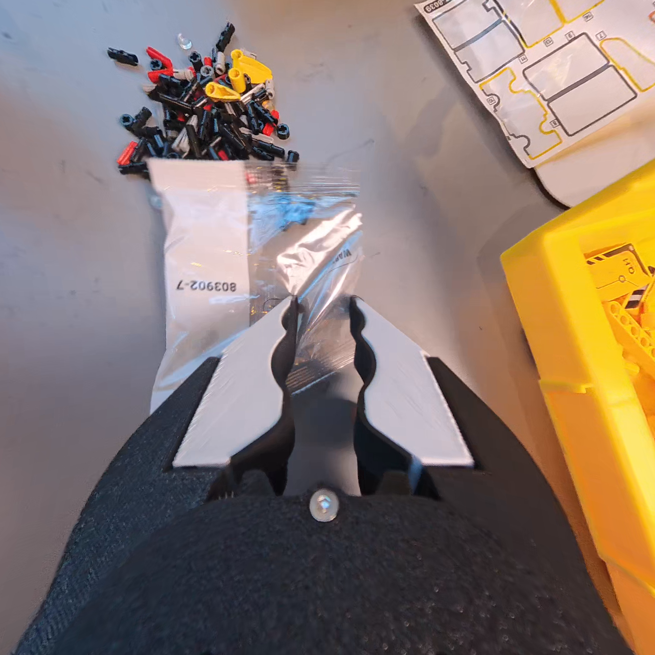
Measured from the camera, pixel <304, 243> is 14.5 centimeters away.
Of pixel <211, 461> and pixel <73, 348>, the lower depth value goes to pixel <211, 461>.
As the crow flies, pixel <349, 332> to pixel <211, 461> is 9.8 centimeters.
